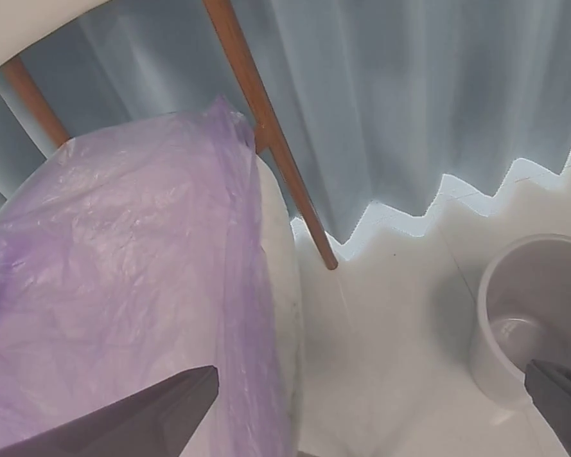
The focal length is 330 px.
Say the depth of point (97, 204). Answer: 26.6 cm
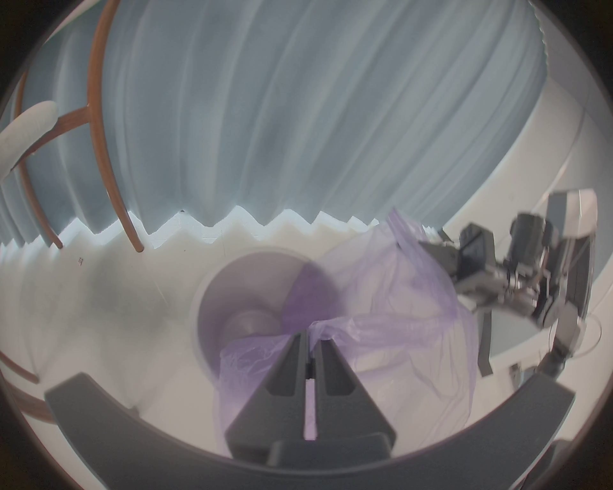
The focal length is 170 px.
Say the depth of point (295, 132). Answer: 35.2 cm
